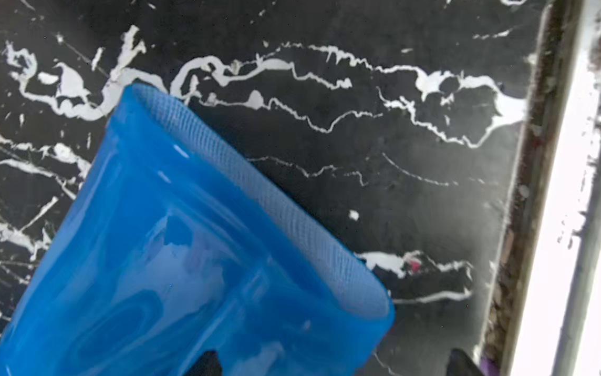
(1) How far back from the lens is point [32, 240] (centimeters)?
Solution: It's roughly 19.4 cm from the lens.
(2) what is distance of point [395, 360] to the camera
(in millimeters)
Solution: The camera is 136 mm from point [395, 360].
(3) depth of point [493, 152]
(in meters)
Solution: It's roughly 0.118 m from the lens.
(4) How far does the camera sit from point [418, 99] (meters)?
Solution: About 0.125 m from the camera.
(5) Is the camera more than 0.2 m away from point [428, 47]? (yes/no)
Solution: no
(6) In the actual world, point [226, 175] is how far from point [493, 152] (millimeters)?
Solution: Best guess: 101 mm.
